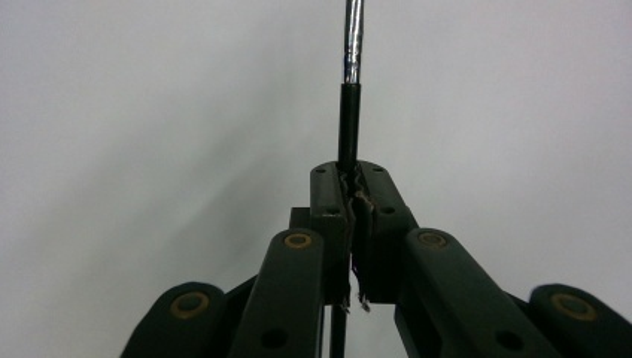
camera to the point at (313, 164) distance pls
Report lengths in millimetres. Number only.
184

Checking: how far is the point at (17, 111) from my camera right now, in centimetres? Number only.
18.3

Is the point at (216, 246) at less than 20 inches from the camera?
yes

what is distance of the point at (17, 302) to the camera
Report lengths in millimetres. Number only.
177

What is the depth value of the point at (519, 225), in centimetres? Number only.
18.4

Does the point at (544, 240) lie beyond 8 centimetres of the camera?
yes

